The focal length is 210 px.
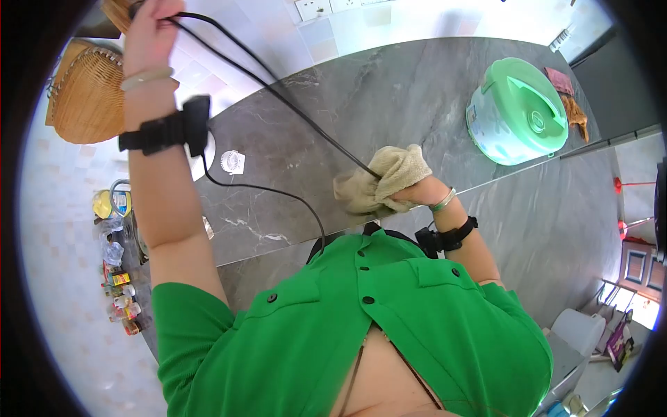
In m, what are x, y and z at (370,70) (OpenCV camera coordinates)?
(0.085, -0.500, 0.638)

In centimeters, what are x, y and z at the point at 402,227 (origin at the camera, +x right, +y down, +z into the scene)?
(36.8, 10.7, 138.0)

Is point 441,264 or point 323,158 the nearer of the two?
point 441,264

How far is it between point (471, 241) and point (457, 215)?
0.05 meters

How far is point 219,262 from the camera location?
72.3 cm

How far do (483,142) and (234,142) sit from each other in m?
0.86

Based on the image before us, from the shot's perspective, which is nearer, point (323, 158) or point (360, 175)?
point (360, 175)

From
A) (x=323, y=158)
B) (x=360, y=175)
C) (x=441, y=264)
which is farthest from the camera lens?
(x=323, y=158)

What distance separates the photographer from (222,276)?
1.60 metres

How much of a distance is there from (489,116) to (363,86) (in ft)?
1.38

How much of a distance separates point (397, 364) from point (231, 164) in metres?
0.71

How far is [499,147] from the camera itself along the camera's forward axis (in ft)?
1.59

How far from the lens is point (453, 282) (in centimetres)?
20.4

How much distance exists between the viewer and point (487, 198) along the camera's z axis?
4.750 ft

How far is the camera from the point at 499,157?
1.739 ft

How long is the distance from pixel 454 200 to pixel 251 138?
68.7cm

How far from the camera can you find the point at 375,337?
0.566 feet

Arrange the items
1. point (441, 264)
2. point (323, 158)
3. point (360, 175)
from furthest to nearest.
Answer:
point (323, 158), point (360, 175), point (441, 264)

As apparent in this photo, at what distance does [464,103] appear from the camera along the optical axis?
23.67 inches

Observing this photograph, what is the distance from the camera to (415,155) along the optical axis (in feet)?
1.05

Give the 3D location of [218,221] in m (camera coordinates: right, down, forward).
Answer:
(-0.495, 0.041, 0.716)

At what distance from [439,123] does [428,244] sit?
44.9cm
